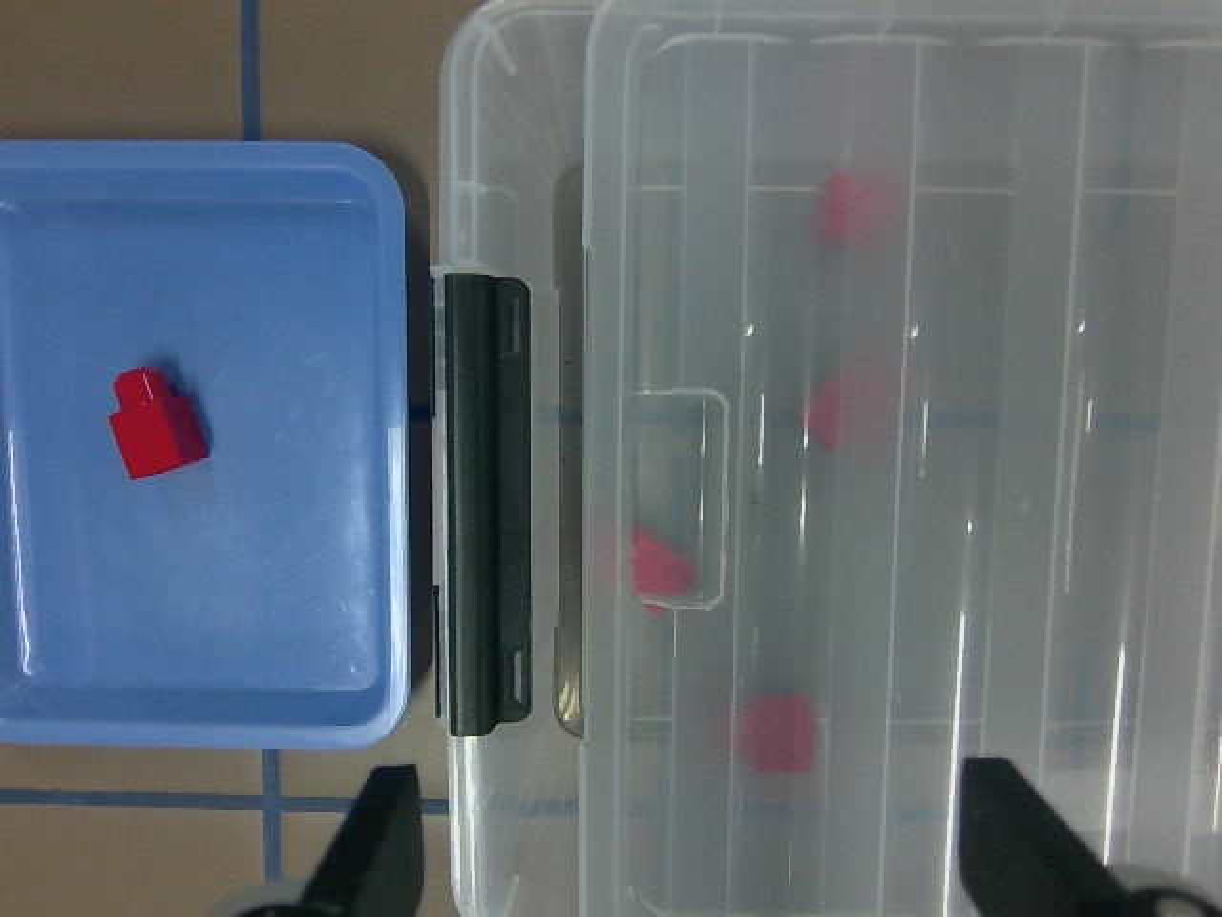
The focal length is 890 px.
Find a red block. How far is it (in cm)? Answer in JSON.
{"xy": [155, 428], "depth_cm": 48.1}
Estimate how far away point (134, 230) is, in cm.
49.8
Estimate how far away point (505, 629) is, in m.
0.350
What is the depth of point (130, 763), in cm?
53.5
